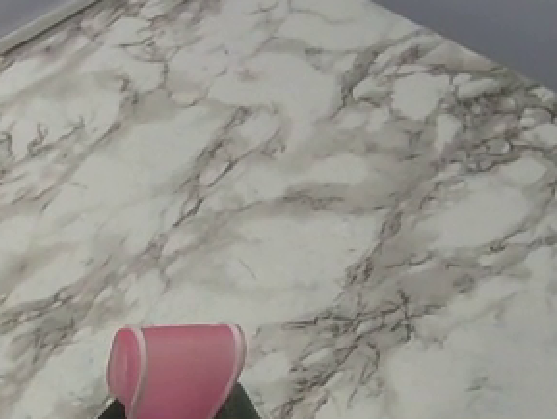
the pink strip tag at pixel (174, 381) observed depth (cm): 10.7
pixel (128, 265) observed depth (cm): 47.9
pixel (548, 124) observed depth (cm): 57.5
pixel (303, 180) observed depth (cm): 53.3
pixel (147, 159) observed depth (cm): 54.5
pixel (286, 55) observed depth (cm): 62.8
